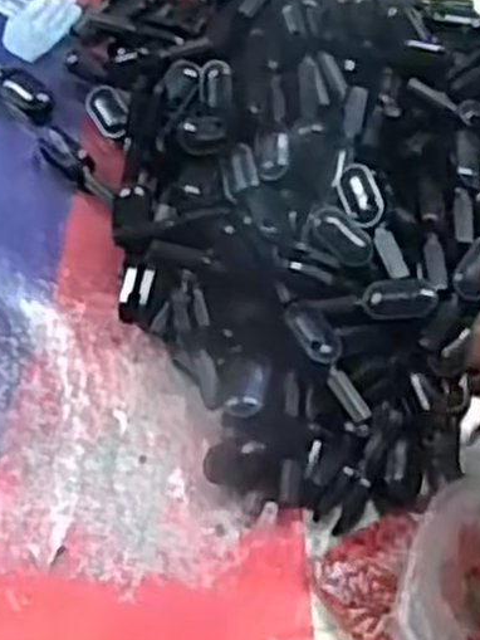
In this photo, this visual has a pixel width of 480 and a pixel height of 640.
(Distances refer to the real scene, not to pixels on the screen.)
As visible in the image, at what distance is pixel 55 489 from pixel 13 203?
11.1cm

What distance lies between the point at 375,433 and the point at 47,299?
0.416 ft

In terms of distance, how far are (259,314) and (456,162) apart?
87 millimetres

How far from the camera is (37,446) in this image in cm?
33.7

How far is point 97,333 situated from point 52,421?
3.4 centimetres

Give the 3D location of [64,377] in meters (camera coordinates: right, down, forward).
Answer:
(-0.060, 0.019, 0.346)

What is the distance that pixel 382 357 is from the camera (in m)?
0.319

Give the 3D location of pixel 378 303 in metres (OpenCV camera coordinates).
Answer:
(0.044, -0.005, 0.313)

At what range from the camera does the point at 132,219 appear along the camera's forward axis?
0.347m

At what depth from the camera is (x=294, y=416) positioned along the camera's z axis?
1.029 feet

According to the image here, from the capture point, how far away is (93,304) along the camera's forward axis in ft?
1.174

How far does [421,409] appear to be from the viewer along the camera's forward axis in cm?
31.9

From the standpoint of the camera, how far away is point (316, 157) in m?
0.348

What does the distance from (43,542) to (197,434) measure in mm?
59

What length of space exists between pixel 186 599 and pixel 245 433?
5.4cm

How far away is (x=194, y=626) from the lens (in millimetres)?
314

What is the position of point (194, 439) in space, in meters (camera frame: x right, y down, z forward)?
(-0.015, 0.040, 0.337)

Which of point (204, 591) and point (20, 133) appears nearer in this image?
point (204, 591)

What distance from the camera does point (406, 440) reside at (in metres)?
0.319
